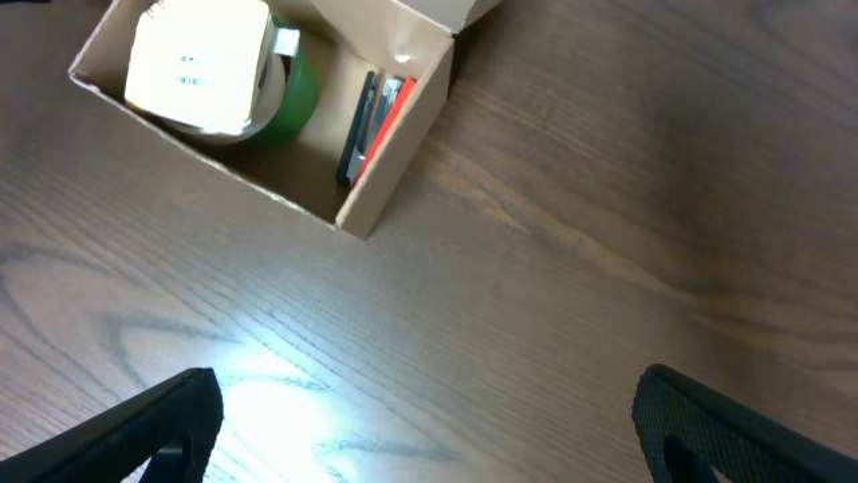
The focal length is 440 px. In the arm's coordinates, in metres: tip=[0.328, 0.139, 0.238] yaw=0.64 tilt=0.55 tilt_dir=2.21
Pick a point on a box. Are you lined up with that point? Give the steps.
Box: pixel (365, 34)
Where the gripper would land: (426, 323)
Error right in the picture ≈ -0.046 m
Error up in the picture ≈ 0.205 m
Picture right, in the arm's axes = (cos(yaw), sin(yaw)) = (cos(0.64), sin(0.64)) = (0.802, 0.597)
Picture up, in the arm's axes = (-sin(yaw), cos(yaw)) = (-0.597, 0.802)
Move = error right · picture right + error up · picture up = -0.046 · (0.802, 0.597) + 0.205 · (-0.597, 0.802) = (-0.159, 0.137) m
Target = tip + move = (0.328, 0.139) + (-0.159, 0.137) = (0.169, 0.276) m
Length of the move = √((-0.159)² + 0.137²) = 0.210 m
Lined up (within 0.02 m)? 0.210 ≥ 0.02, so no
